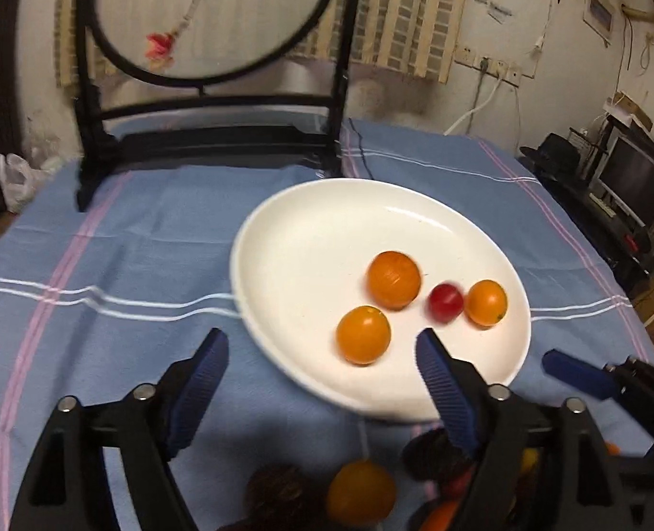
What's the camera's distance to pixel 227,150, in cm? No need to be exact. Leave out the unit.

34

Range to pixel 138,124, in cm? No need to be exact. Leave out the unit.

45

please estimate depth for pixel 320,359
Give it in cm. No need to be exact. Leave out the unit.

19

which one closer to camera, pixel 96,266 or pixel 502,140?

pixel 96,266

So how far away from us is pixel 172,55 in this picture, in cm? No need to be exact. Leave out the unit.

24

What depth would a depth sensor at the camera report for pixel 256,232, in cm? No need to be exact. Leave out the unit.

24

Say how far pixel 256,232 is from pixel 96,266. Give it in cm. No need to be exact. Leave out the unit.

16

